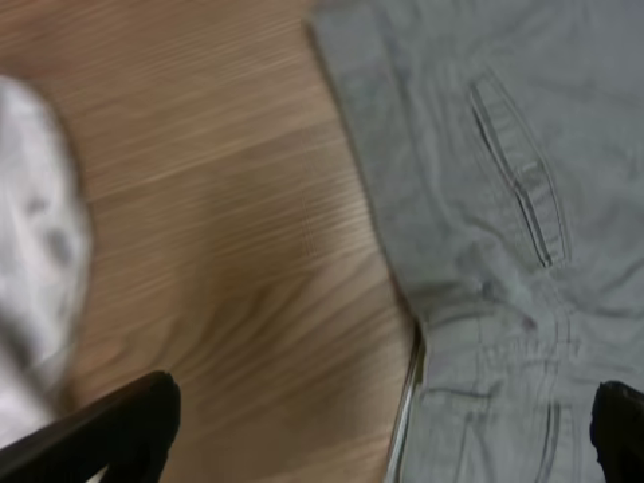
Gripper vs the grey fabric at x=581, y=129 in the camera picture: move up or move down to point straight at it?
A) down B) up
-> B
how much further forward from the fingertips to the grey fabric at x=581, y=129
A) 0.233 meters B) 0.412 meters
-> A
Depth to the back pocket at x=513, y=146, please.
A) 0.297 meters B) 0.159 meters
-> A
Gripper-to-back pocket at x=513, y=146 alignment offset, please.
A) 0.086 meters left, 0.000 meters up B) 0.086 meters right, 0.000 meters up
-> B
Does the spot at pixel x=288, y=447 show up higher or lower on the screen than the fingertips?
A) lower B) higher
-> A
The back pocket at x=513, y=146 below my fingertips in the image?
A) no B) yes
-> A
